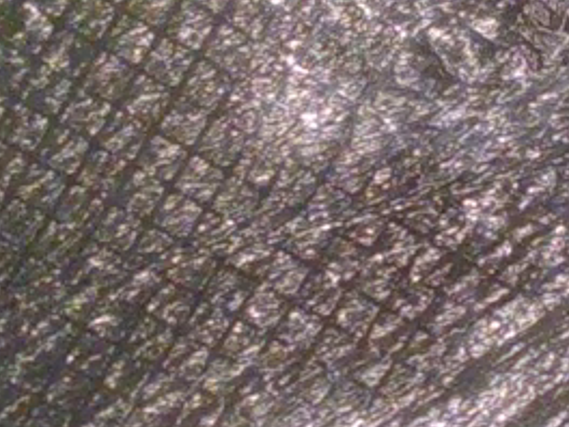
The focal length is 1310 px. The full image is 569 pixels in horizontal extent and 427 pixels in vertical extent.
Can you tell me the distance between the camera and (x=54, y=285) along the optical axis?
0.935ft

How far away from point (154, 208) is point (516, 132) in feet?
0.261

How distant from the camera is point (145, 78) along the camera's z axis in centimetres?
28.2

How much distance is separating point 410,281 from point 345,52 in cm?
5.1

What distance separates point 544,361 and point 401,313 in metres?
0.034

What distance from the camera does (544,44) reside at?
0.284 metres

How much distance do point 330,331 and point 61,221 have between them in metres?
0.061

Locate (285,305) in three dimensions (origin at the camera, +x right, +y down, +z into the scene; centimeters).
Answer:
(0.0, 2.0, 28.7)

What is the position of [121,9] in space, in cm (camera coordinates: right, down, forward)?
(-3.3, -4.1, 28.0)

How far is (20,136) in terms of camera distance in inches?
11.09

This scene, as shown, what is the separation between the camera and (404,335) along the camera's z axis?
0.946ft

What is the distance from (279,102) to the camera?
28.3 centimetres

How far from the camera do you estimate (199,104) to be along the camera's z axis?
0.282m

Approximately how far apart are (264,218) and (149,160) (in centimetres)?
2.6

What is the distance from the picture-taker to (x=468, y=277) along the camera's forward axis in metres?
0.288

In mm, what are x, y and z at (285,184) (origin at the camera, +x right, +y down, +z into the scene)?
(0, -6, 285)

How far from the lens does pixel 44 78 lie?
281 mm

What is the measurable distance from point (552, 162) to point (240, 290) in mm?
74
